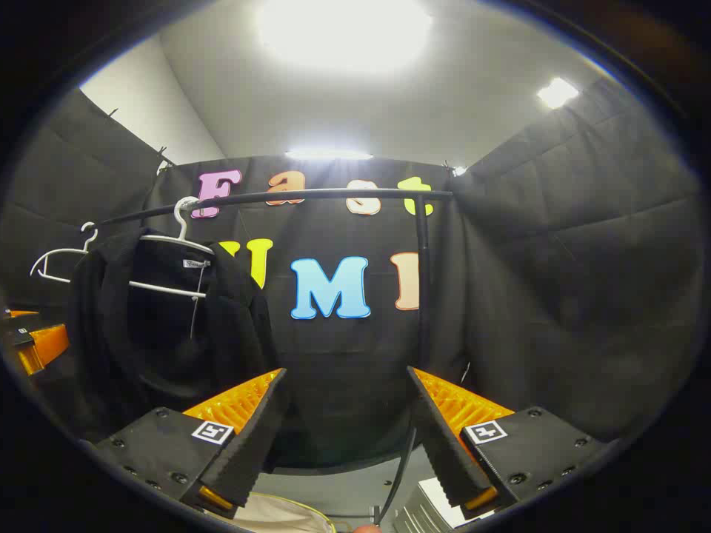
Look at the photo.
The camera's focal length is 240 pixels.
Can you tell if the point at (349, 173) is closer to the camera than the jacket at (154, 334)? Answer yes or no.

No.

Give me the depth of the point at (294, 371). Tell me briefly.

88.7 cm or so.

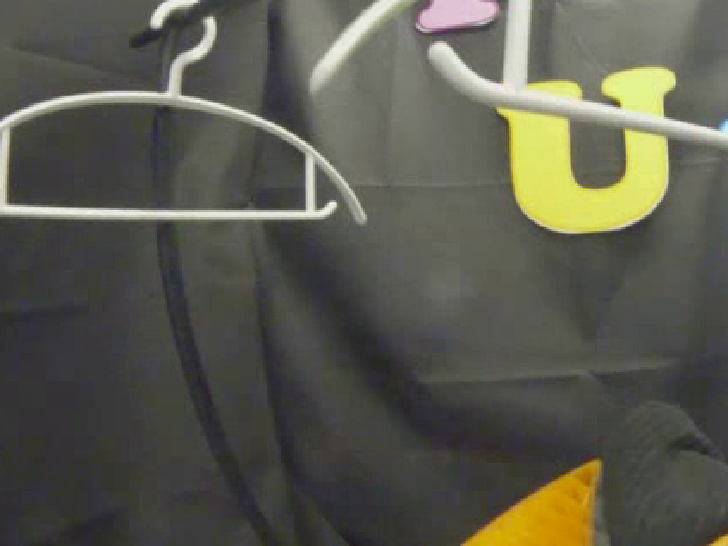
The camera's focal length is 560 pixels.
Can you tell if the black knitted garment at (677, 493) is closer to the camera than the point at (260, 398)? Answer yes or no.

Yes.

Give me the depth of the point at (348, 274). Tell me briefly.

96.7 cm or so.

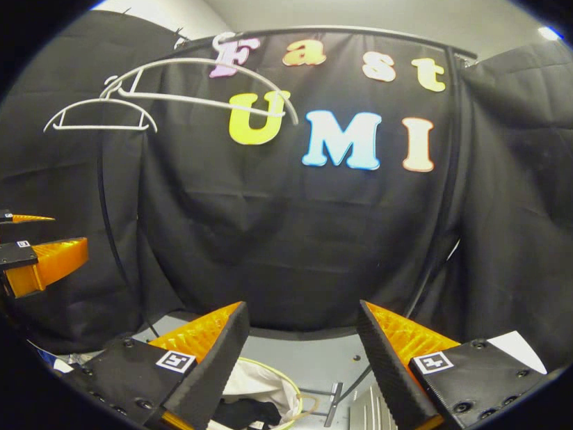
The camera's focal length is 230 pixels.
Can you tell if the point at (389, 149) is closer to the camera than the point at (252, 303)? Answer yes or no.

Yes.

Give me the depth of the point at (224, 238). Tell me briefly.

102.0 cm or so.

